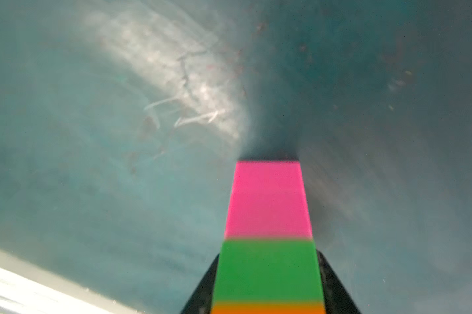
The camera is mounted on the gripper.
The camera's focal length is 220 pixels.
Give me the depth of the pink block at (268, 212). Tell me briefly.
The z-distance from the camera to the pink block at (268, 212) is 86mm.
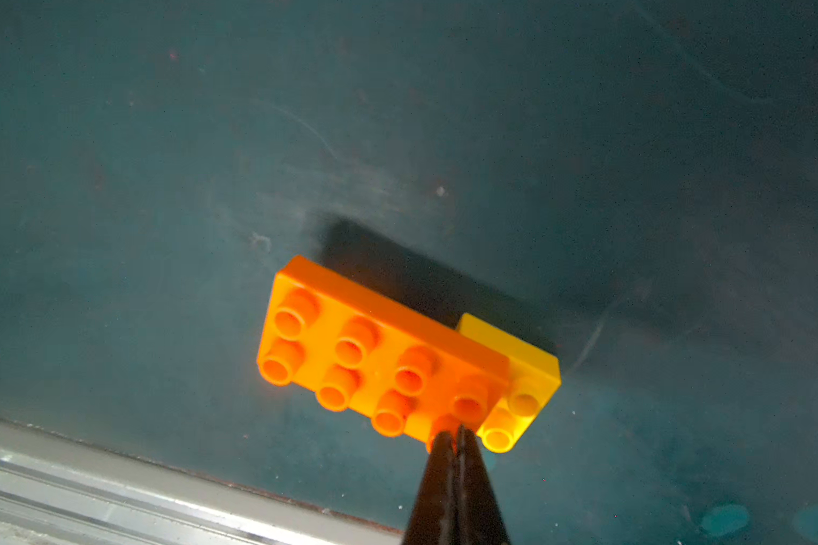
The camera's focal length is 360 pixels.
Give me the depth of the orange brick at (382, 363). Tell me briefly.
The z-distance from the camera to the orange brick at (382, 363) is 93mm.
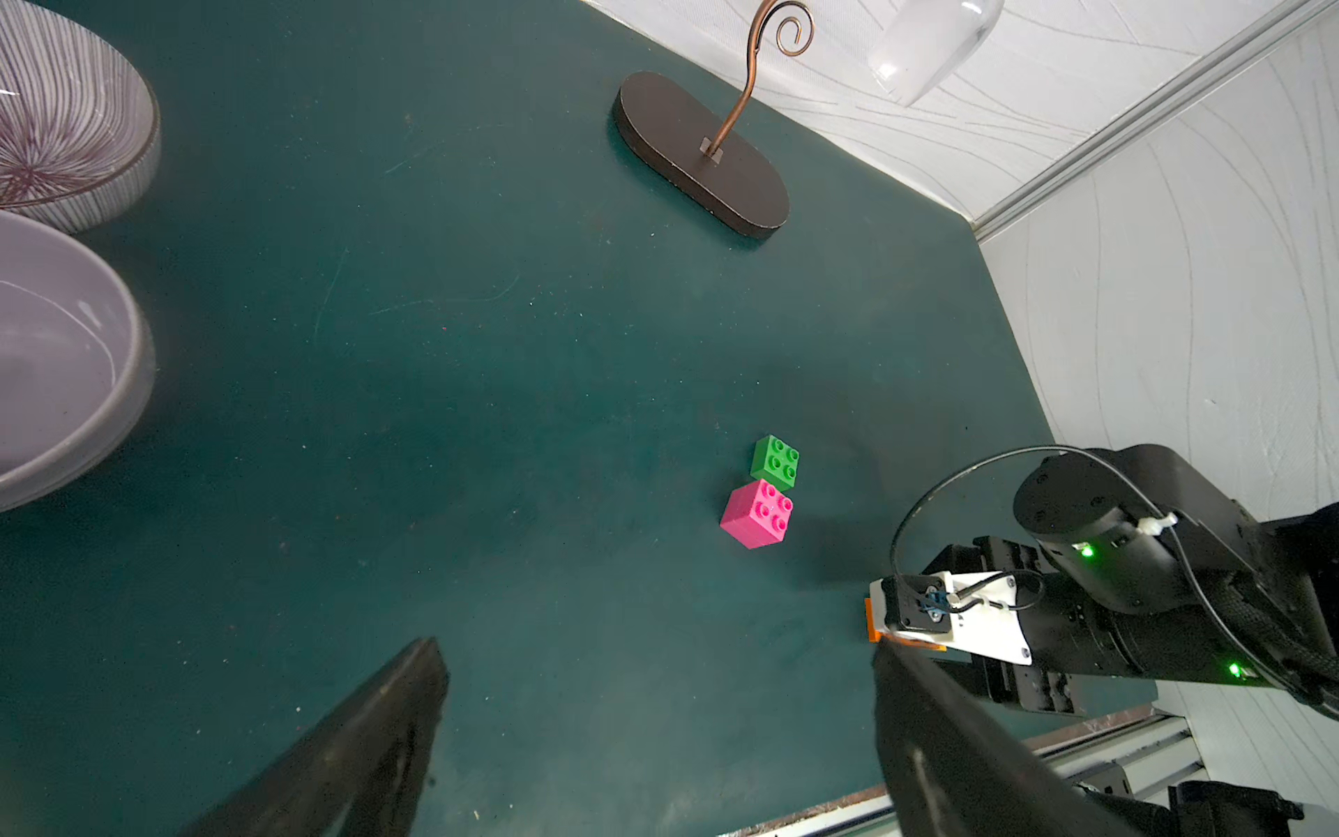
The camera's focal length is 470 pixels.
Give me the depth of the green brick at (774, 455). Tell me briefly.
The z-distance from the camera to the green brick at (774, 455) is 380mm.
